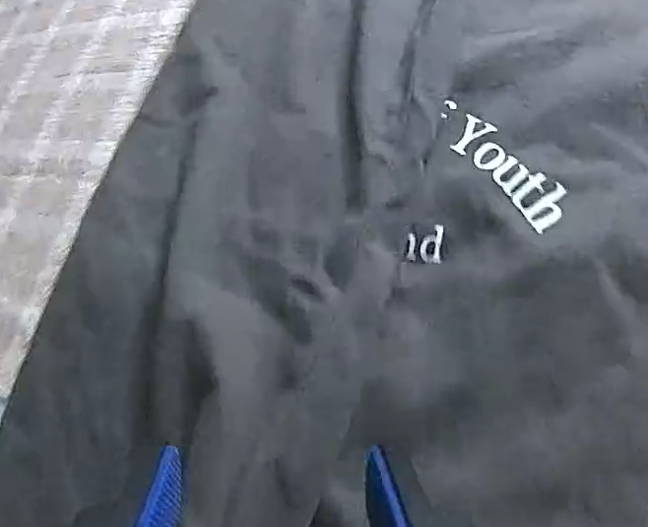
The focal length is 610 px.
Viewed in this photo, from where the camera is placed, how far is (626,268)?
20.4cm

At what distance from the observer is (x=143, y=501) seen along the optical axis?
97 mm

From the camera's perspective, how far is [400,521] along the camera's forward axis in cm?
9.2

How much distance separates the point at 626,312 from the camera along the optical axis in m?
0.200
